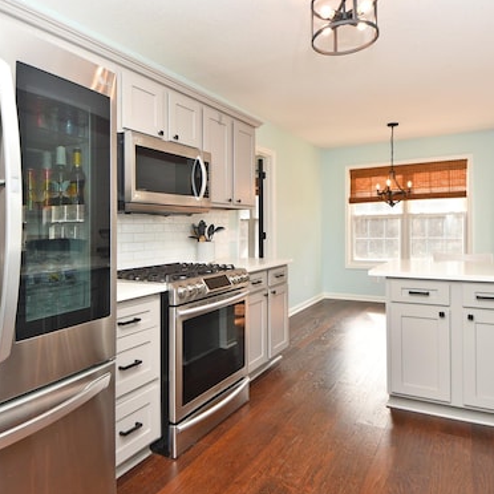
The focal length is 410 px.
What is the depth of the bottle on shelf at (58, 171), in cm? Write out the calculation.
Endpoints: (63, 145), (57, 205)
Real span ≈ 18.8 cm
Apparent span = √((63 − 57)² + (205 − 145)²) = 60 px
Distance = focal length × real span / apparent span = 410 × 18.8 / 60 = 128.5 cm
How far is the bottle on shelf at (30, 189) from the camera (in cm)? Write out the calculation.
Endpoints: (31, 168), (30, 209)
Real span ≈ 12.1 cm
Apparent span = √((31 − 30)² + (209 − 168)²) = 41 px
Distance = focal length × real span / apparent span = 410 × 12.1 / 41 = 121.0 cm
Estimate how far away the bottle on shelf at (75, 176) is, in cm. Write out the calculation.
Endpoints: (77, 148), (75, 204)
Real span ≈ 18.4 cm
Apparent span = √((77 − 75)² + (204 − 148)²) = 56 px
Distance = focal length × real span / apparent span = 410 × 18.4 / 56 = 134.7 cm
